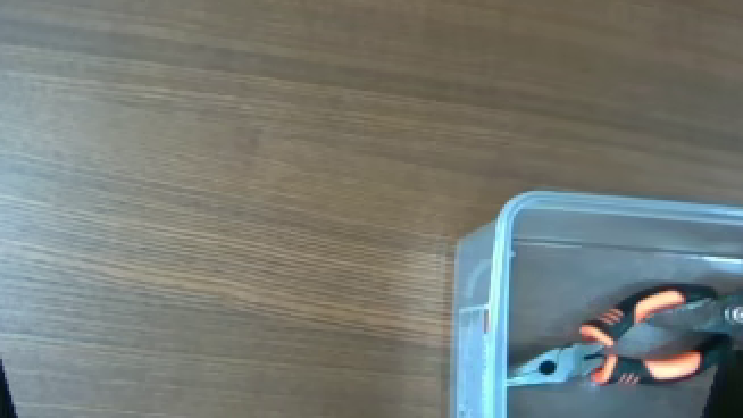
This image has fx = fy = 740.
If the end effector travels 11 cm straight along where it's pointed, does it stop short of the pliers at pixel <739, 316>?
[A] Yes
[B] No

A

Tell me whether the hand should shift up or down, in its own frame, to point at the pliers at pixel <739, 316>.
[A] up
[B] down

B

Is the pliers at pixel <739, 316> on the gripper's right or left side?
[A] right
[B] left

A

